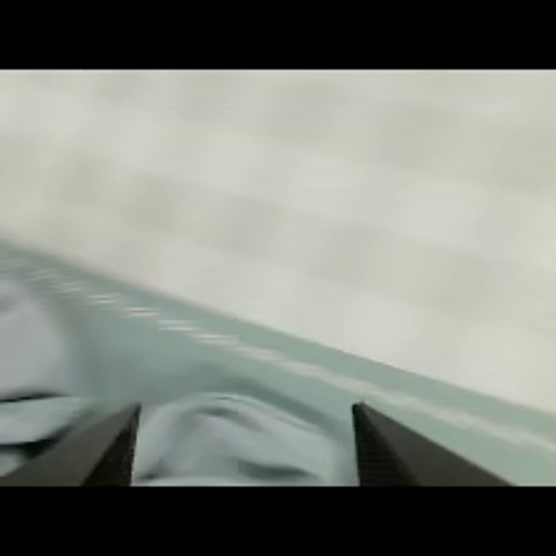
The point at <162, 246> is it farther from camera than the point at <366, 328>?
Yes.

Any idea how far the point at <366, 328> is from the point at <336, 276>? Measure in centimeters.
3.9 cm.

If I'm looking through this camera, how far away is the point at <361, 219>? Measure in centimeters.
36.5 cm.

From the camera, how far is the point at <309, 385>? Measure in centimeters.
37.9 cm.

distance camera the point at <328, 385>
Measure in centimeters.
37.3 cm.

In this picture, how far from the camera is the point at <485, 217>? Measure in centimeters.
33.4 cm.

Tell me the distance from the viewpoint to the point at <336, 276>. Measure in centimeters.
37.1 cm.

